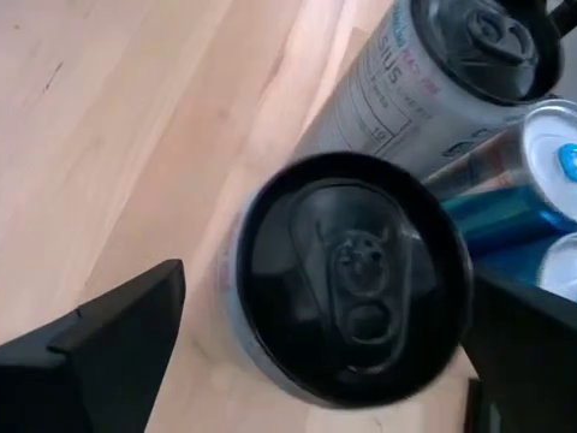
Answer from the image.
Which one is more distant from the lens: the spot at pixel (x=47, y=212) or the dark-topped silver can @ (x=349, y=289)?
The spot at pixel (x=47, y=212).
Is distance camera to the spot at pixel (x=563, y=326) smaller than 20 cm? (Y/N)
Y.
Of the spot at pixel (x=469, y=124) and the spot at pixel (x=335, y=289), which sits deeper in the scene?
The spot at pixel (x=469, y=124).
Compared with the spot at pixel (x=59, y=278), is the spot at pixel (x=262, y=154) closer to the camera? (Y/N)
N.
How much is the distance from the spot at pixel (x=335, y=289) to the dark-topped silver can @ (x=349, y=289)?
Approximately 0.3 cm.
